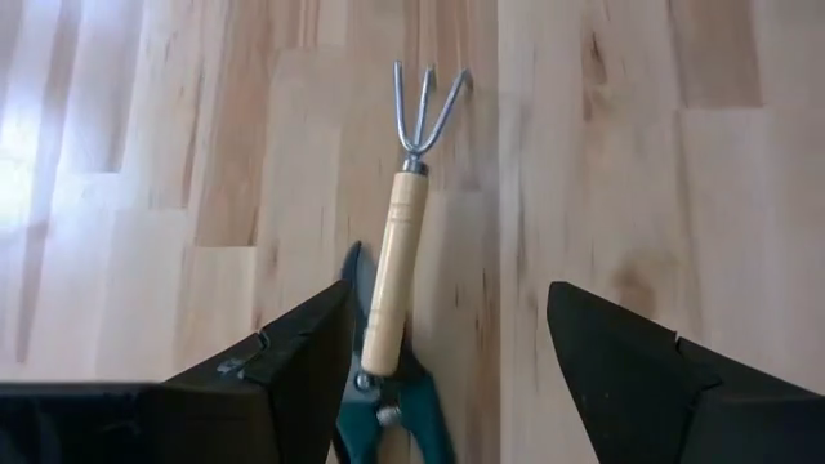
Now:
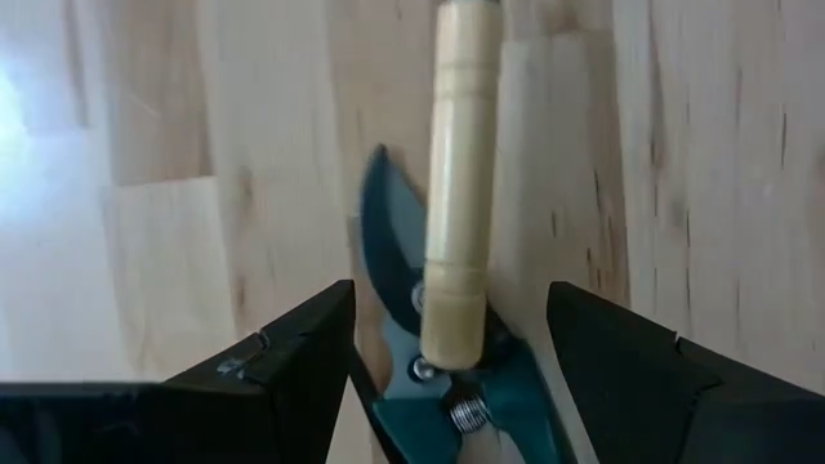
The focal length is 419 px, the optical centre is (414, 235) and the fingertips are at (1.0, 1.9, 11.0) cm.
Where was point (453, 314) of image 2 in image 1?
[381, 340]
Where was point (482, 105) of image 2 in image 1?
[410, 227]
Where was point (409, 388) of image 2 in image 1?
[354, 395]
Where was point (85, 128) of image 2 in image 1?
[183, 209]
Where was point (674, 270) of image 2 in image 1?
[528, 338]
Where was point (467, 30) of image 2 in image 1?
[405, 188]
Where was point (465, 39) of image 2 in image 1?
[404, 192]
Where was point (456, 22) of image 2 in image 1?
[401, 185]
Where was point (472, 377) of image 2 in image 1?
[393, 389]
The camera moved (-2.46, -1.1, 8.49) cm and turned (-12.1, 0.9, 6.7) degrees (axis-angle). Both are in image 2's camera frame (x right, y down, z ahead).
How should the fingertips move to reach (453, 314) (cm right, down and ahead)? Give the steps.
In image 1: (381, 340)
Lens distortion: small
With the camera's turn undone = (381, 340) rotated by (12.1, -0.9, -6.7) degrees = (382, 253)
Disparity in x = 382 - 453 = -71 px
Pixels from centre = 382 - 414 = -32 px
Depth = (focal length * move right - pixels from centre * move ahead) / disparity = (419 * (-2.46) - (-32) * 8.49) / (-71) = (-1030.74 - (-271.68)) / (-71) = -759.06 / (-71) = 10.7 cm
Right of the camera = (x - centre x) * depth / focal length = (453 - 414) * 10.7 / 419 = 1.0 cm
Down from the camera = (y - centre y) * depth / focal length = (314 - 235) * 10.7 / 419 = 2.0 cm
Offset = (right, down, depth) - fingertips = (1.0, 2.0, 10.7) - (1.0, 1.9, 11.0) = (0.0, 0.1, -0.3) cm
Between the fingers? yes
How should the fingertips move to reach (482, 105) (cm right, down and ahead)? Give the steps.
In image 1: (410, 227)
Lens distortion: small
With the camera's turn undone = (410, 227) rotated by (12.1, -0.9, -6.7) degrees = (397, 138)
Disparity in x = 397 - 482 = -85 px
Pixels from centre = 397 - 414 = -17 px
Depth = (focal length * move right - pixels from centre * move ahead) / disparity = (419 * (-2.46) - (-17) * 8.49) / (-85) = (-1030.74 - (-144.33)) / (-85) = -886.41 / (-85) = 10.4 cm
Right of the camera = (x - centre x) * depth / focal length = (482 - 414) * 10.4 / 419 = 1.7 cm
Down from the camera = (y - centre y) * depth / focal length = (105 - 235) * 10.4 / 419 = -3.2 cm
Offset = (right, down, depth) - fingertips = (1.7, -3.2, 10.4) - (1.0, 1.9, 11.0) = (0.7, -5.1, -0.6) cm
Between the fingers? no
